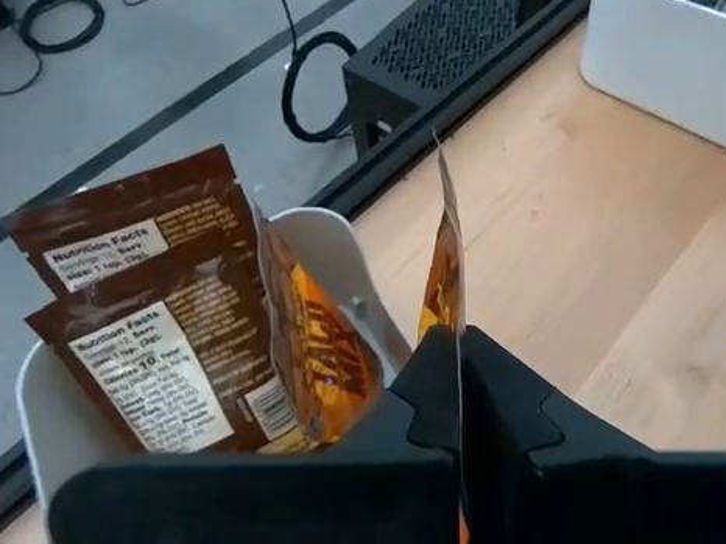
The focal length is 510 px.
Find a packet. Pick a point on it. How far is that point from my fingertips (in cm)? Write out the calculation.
Where the fingertips would meet: at (449, 357), depth ≈ 11.0 cm
Packet: at (98, 231), depth ≈ 17.8 cm
Ahead = object depth - fingertip depth = 17.8 - 11.0 = 6.8 cm
Right of the fingertips ≈ -11.8 cm
Down from the fingertips ≈ -3.2 cm
Distance = √(ahead² + right² + down²) = √(6.8² + (-11.8)² + (-3.2)²) = 14.0 cm
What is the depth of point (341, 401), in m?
0.189
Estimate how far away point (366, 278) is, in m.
0.220
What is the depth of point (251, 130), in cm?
147.3
